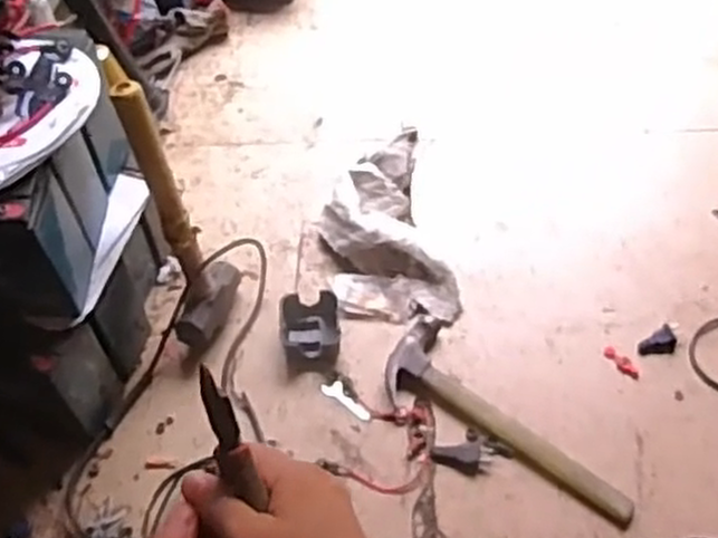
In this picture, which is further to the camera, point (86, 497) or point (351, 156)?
point (351, 156)

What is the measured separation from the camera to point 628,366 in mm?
1032

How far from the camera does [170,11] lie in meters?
1.362

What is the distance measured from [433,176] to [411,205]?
6.6 cm

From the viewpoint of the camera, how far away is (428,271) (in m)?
1.086

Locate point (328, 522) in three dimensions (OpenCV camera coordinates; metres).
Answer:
(-0.014, 0.122, 0.404)

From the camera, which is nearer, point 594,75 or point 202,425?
point 202,425

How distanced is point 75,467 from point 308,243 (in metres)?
0.417

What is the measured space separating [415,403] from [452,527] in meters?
0.154

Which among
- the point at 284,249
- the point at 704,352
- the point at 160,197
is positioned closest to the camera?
the point at 160,197

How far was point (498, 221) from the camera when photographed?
1.155 m

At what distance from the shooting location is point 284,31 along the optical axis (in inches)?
54.87

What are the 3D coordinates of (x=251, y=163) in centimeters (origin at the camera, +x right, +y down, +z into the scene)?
(-15.6, -15.4, 122.3)

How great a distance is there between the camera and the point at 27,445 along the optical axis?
37.13 inches

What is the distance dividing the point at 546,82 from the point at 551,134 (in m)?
0.121

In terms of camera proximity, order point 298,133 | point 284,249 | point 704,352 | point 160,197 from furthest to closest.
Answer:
point 298,133, point 284,249, point 704,352, point 160,197

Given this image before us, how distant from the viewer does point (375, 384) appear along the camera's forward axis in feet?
3.315

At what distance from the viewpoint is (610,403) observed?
101.0 cm

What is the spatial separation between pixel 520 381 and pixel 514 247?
196 millimetres

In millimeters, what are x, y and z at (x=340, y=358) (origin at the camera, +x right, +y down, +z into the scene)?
(-23, 110, 1033)

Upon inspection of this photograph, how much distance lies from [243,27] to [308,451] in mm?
749

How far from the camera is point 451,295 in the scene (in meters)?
1.081

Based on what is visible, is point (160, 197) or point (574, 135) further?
point (574, 135)
